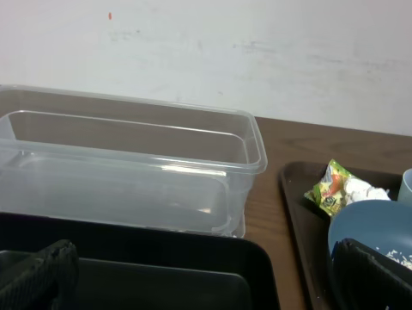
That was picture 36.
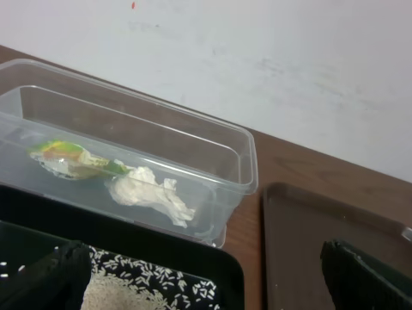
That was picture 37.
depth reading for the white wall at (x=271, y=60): 56 centimetres
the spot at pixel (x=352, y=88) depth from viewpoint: 58 centimetres
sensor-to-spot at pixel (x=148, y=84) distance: 61 centimetres
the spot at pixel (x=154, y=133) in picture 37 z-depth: 41 centimetres
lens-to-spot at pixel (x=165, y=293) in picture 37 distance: 27 centimetres
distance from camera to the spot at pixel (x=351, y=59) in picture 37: 55 centimetres
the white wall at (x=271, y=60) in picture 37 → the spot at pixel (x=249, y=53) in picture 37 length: 5 centimetres
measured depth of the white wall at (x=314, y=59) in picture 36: 55 centimetres
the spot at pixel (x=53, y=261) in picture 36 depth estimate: 8 centimetres
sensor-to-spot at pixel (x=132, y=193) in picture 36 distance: 28 centimetres
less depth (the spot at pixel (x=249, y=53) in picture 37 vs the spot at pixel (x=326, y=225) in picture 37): the spot at pixel (x=326, y=225) in picture 37
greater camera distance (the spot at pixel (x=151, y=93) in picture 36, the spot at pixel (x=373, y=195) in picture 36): the spot at pixel (x=151, y=93) in picture 36
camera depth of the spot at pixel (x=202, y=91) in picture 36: 59 centimetres
